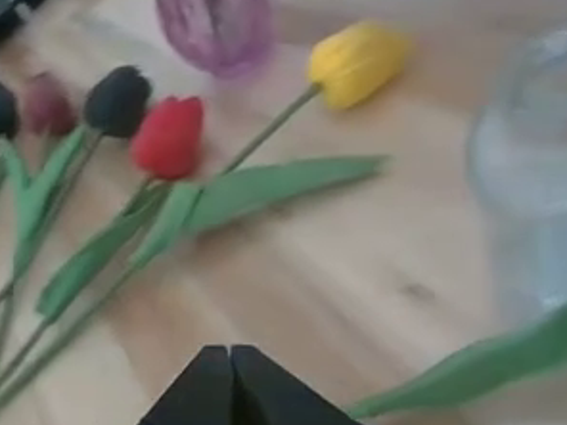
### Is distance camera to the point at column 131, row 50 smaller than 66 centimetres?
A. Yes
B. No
A

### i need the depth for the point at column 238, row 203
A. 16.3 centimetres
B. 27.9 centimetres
B

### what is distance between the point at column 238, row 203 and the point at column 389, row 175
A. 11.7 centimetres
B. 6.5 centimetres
B

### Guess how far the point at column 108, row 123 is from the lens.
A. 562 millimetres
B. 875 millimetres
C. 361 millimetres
C

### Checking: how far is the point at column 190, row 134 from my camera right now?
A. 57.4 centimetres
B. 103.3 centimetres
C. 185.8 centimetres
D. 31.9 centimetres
D

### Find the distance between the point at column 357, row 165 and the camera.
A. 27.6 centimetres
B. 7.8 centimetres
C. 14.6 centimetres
A

